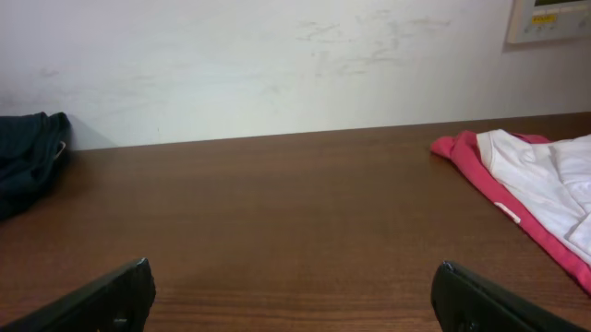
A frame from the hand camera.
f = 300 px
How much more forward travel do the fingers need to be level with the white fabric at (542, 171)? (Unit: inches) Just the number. 10.5
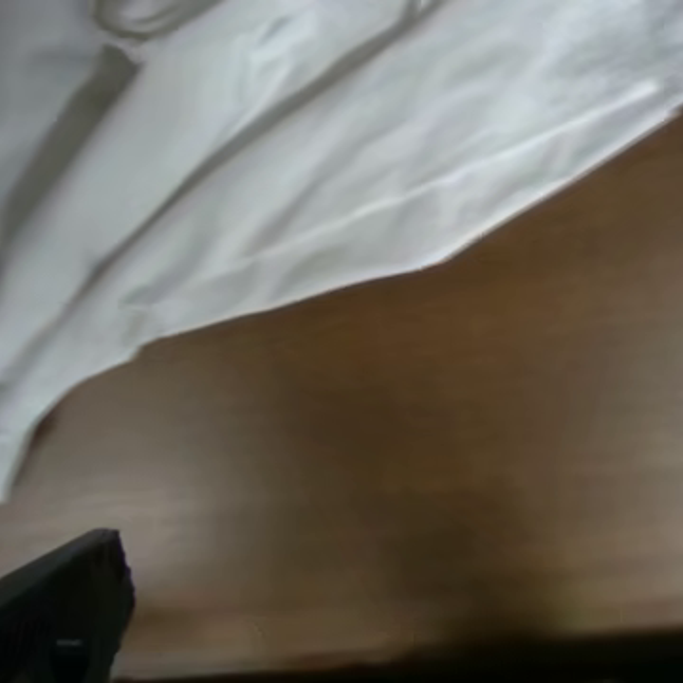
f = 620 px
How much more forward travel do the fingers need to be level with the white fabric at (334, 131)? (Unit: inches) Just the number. 10.6
